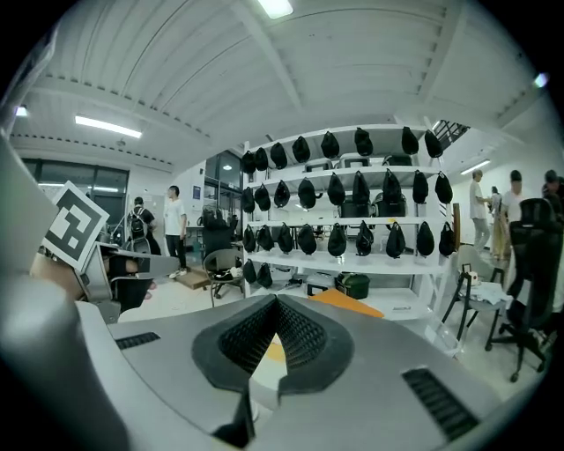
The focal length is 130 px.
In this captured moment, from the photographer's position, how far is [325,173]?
41.07 inches

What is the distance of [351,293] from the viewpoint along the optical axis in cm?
117.7

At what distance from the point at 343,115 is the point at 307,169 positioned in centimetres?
131.2

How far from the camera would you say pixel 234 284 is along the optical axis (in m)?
1.871

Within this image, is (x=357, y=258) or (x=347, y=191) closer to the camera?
(x=357, y=258)

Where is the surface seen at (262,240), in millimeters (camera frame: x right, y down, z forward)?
(-156, 106, 1235)

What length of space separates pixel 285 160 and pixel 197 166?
4150mm

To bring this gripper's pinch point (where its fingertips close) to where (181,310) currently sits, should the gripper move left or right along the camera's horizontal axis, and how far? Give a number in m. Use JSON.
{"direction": "left", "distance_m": 1.138}

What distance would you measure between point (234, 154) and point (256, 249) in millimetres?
5911

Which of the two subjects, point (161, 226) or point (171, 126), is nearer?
point (171, 126)

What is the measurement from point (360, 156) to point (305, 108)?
1.246 meters

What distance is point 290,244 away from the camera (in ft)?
3.766

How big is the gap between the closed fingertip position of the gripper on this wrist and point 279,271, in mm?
1593

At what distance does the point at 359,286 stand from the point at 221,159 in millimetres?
6109

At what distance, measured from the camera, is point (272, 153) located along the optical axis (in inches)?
45.48

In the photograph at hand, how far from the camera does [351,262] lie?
1.057 meters

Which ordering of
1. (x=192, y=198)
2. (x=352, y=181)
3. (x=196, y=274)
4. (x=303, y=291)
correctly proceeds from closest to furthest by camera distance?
(x=352, y=181)
(x=303, y=291)
(x=196, y=274)
(x=192, y=198)

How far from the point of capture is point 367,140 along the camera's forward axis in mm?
843

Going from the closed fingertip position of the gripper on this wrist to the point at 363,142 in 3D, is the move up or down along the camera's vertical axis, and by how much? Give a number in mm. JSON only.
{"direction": "up", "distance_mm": 759}

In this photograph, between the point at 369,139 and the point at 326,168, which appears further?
the point at 326,168

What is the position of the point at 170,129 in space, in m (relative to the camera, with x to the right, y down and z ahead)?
(-1.906, -1.746, 1.620)

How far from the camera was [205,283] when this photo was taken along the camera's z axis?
1931 millimetres

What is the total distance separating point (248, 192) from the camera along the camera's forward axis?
1313 mm

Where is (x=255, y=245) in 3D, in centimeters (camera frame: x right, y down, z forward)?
(-24.2, 16.9, 133.7)

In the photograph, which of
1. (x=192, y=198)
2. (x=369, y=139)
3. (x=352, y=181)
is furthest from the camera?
(x=192, y=198)

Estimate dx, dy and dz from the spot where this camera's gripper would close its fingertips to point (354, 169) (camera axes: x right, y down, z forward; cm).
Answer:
(62.7, -53.8, 84.1)

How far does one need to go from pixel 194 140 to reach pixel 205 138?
0.236 meters
